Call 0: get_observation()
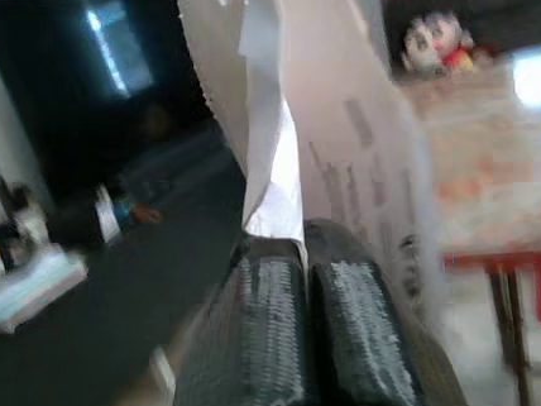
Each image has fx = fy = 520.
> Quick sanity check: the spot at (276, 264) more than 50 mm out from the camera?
yes
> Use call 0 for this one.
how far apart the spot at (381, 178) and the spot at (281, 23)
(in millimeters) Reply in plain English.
42 mm
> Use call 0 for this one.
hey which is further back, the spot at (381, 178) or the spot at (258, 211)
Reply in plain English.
Looks like the spot at (381, 178).
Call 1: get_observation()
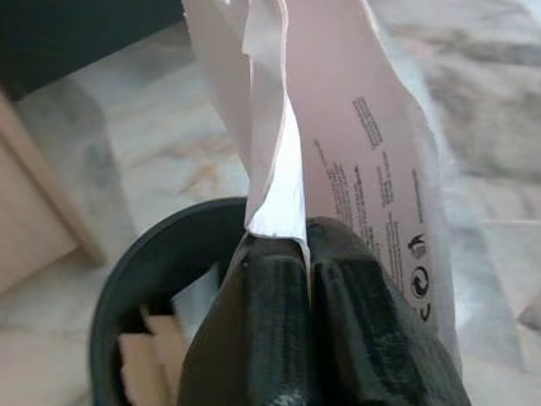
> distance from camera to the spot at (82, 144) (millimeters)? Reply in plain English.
Depth: 811 mm.
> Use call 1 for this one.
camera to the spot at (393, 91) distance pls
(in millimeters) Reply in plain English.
113 mm, roughly.
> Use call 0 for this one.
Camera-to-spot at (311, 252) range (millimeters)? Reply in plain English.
Depth: 77 mm.
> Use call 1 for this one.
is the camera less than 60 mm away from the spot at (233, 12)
no
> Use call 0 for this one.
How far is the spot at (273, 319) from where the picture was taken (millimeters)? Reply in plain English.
Roughly 60 mm.
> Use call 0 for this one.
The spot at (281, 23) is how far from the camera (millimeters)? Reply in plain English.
99 mm or so.
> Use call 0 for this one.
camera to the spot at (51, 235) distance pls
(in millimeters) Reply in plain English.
The depth is 897 mm.
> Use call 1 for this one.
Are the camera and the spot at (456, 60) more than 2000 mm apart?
no
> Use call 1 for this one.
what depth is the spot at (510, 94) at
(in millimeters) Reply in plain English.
It's roughly 878 mm from the lens.
